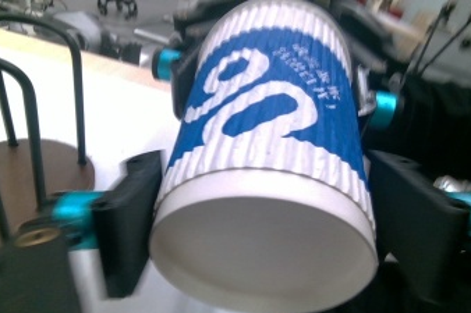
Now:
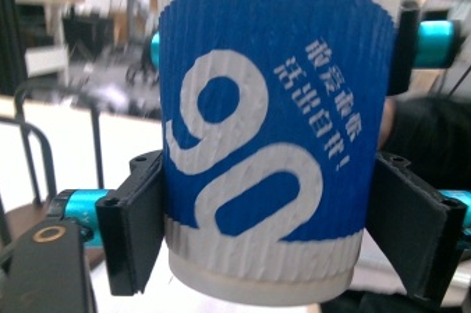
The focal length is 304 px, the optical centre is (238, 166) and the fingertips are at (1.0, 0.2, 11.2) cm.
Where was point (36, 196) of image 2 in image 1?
[11, 138]
